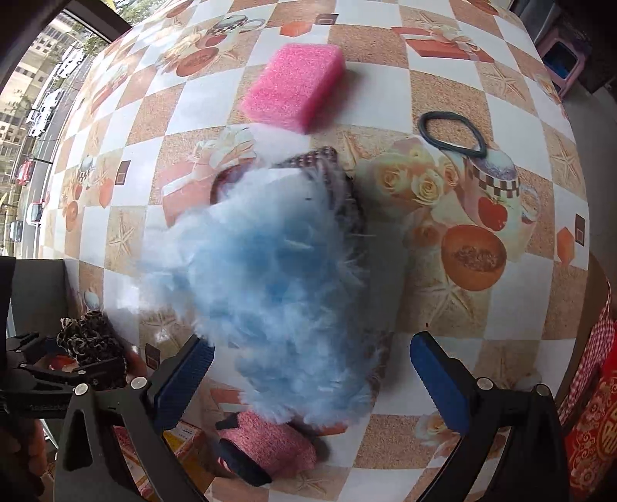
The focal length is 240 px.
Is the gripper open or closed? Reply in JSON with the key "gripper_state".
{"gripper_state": "open"}
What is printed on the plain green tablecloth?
It isn't plain green; it's checked, with flowers, cups and starfish.
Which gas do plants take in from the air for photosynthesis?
Carbon dioxide
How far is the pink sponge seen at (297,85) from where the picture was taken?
11.7 cm
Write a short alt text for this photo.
Gripper over a fluffy blue item on a patterned tablecloth
